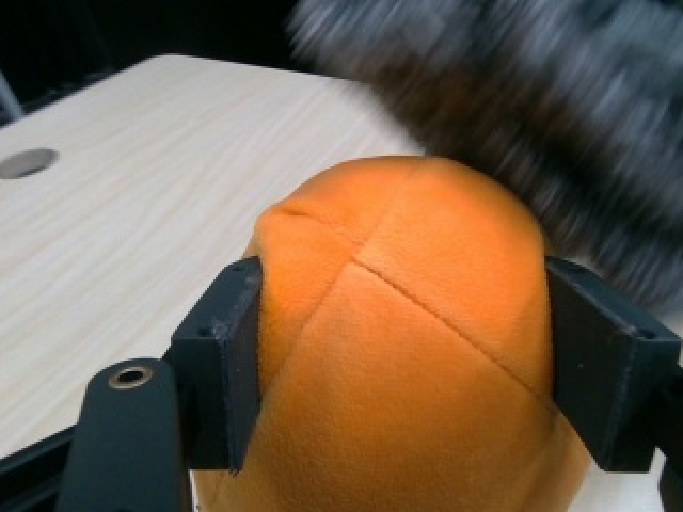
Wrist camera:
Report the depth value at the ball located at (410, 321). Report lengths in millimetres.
82 mm

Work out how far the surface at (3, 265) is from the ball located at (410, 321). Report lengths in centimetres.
32 cm

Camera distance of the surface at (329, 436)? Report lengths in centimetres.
8 cm

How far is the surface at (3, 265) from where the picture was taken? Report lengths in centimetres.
31 cm

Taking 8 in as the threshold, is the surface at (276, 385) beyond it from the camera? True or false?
false

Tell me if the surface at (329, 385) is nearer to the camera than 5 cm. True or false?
false

